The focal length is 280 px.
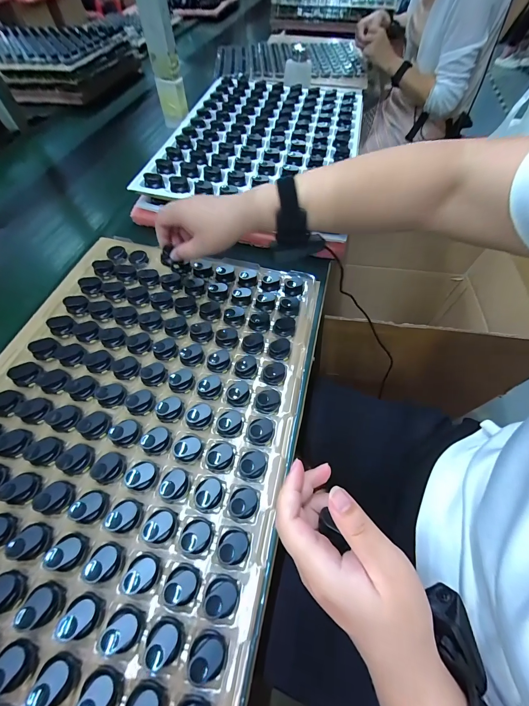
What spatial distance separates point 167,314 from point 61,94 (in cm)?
83.8

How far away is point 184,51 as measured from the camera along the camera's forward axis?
1341 mm

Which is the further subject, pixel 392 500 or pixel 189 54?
pixel 189 54

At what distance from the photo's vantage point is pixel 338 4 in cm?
102.9

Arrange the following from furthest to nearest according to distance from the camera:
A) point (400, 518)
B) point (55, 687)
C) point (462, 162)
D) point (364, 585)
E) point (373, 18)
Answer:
1. point (373, 18)
2. point (400, 518)
3. point (462, 162)
4. point (55, 687)
5. point (364, 585)

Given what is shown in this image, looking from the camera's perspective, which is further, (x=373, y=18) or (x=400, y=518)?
(x=373, y=18)

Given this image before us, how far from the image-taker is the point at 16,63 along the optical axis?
2.433ft

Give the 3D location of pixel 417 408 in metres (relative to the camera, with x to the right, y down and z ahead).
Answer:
(0.282, 0.102, 0.517)

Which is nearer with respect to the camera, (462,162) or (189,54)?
(462,162)

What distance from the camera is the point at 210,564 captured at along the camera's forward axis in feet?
0.85

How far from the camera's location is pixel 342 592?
16.7 centimetres

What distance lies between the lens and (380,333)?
550mm

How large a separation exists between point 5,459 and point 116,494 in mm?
127

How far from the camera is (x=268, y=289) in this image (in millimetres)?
428

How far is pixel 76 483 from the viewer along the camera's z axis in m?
0.29

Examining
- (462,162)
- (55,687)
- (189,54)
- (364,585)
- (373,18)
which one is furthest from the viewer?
(189,54)

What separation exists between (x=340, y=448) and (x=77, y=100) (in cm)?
111.3

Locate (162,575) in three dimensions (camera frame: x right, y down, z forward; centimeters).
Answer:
(-9.3, 20.2, 25.5)

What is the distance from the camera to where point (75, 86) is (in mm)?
742

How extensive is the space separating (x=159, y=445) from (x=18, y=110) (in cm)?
89.5

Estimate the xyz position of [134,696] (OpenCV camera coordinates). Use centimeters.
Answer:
(-9.8, 25.7, 21.0)

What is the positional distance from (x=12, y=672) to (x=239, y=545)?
18.3 centimetres

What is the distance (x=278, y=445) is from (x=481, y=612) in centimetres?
22.0
